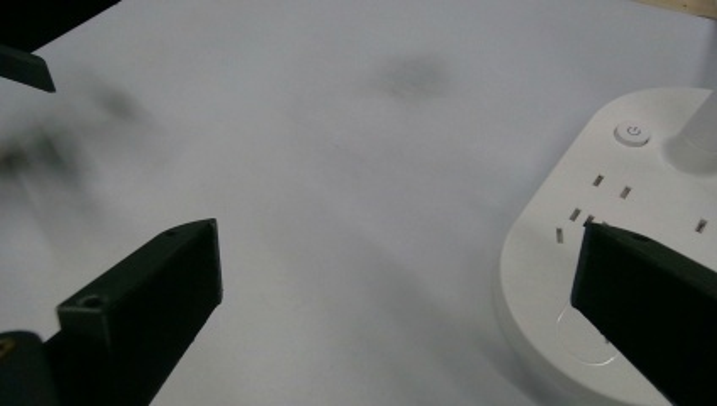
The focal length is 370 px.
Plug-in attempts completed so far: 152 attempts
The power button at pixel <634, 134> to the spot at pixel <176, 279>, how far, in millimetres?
distance from the power button at pixel <634, 134> to the spot at pixel <176, 279> is roughly 218 millimeters

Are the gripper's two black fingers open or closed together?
The fingers are open, with a wide gap between them.

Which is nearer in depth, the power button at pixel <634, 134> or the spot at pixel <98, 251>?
Between the spot at pixel <98, 251> and the power button at pixel <634, 134>, the nearer to the camera turns out to be the power button at pixel <634, 134>.

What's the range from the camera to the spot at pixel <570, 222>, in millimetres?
The camera sees the spot at pixel <570, 222> at a depth of 173 millimeters.

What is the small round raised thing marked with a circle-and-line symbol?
It is a power button.

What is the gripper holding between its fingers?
The gripper is not holding anything between its fingers.

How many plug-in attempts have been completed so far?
152 attempts

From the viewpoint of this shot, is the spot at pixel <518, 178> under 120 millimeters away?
nope

